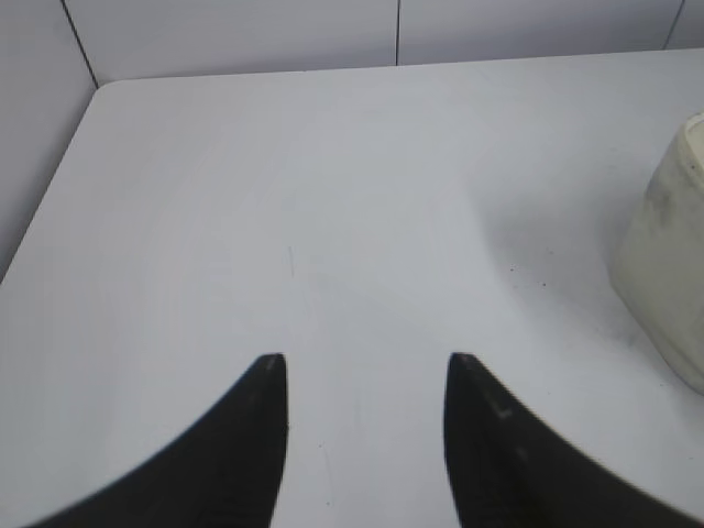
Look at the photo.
whether the surface at x=427, y=391 is farther from the viewer than the surface at x=472, y=421 Answer: yes
Depth to the surface at x=612, y=371, please. Answer: 0.395 m
How far does the surface at x=349, y=184 lie from the point of view of this shot? Answer: 0.544 m
